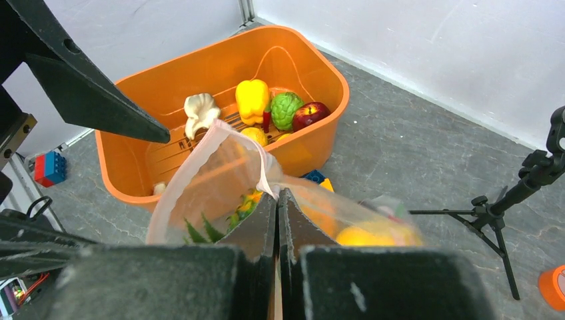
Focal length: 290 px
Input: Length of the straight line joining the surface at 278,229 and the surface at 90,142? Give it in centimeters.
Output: 70.8 centimeters.
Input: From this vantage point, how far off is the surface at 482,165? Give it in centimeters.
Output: 53.3 centimeters.
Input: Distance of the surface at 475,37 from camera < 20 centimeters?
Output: Nope.
